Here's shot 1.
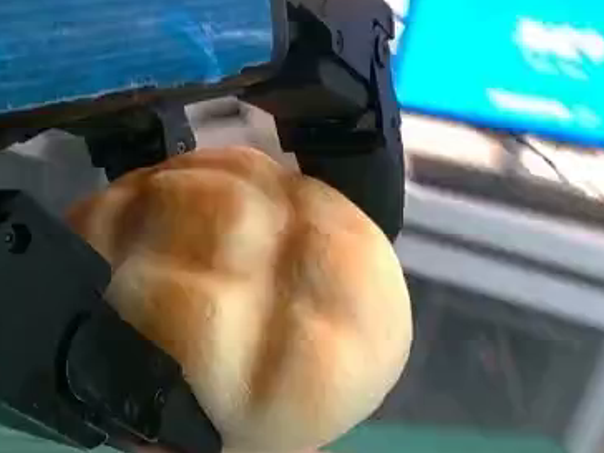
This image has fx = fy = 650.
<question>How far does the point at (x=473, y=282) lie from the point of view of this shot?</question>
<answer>111.8 cm</answer>
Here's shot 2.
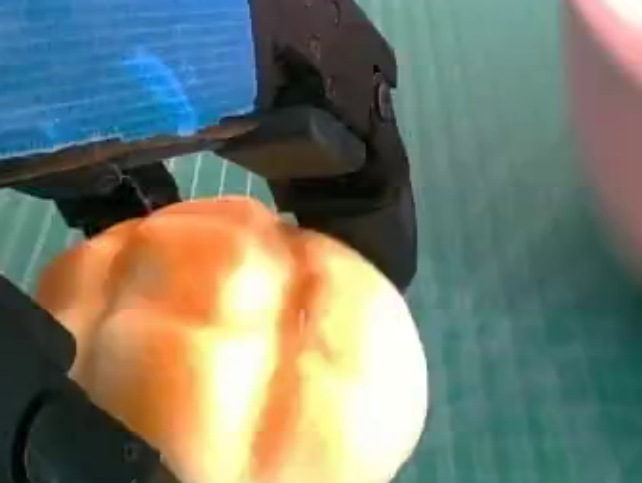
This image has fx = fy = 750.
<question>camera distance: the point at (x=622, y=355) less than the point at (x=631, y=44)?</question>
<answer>no</answer>
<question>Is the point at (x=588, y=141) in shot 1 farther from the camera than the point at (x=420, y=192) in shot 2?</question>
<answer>yes</answer>
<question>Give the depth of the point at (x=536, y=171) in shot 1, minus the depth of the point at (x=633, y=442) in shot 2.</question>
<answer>112.3 cm</answer>
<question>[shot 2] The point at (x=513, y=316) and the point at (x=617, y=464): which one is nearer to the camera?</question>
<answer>the point at (x=617, y=464)</answer>
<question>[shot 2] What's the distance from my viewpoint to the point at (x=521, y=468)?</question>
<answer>17.8 cm</answer>
